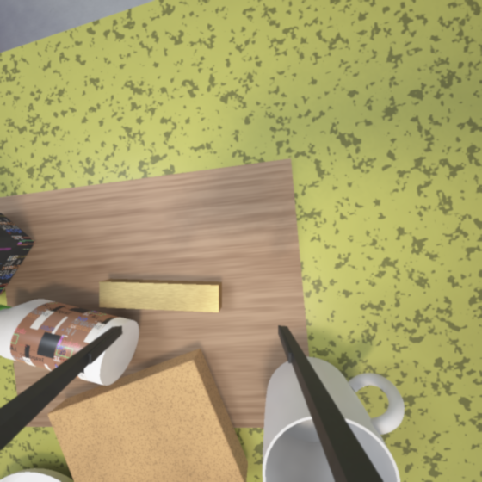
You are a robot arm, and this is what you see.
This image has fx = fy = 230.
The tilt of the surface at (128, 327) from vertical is 0°.
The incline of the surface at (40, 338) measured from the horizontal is 22°.
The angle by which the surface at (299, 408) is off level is 90°.
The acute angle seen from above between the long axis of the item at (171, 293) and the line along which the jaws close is 0°.
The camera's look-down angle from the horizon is 83°.
